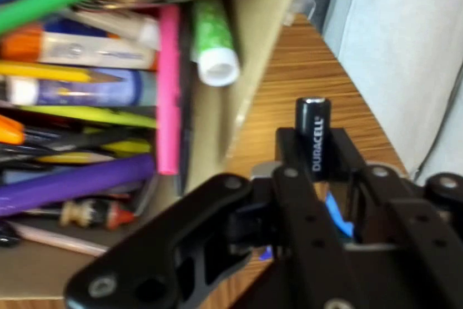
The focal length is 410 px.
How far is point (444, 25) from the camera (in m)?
0.77
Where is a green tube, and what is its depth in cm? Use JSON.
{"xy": [213, 34], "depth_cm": 21.6}
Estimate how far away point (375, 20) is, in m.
0.76
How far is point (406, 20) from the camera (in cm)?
74.7
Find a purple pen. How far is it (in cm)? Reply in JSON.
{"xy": [48, 192], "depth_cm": 22.6}
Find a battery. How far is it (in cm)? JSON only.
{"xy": [313, 116], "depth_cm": 15.6}
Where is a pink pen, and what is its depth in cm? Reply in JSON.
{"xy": [169, 92], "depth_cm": 20.9}
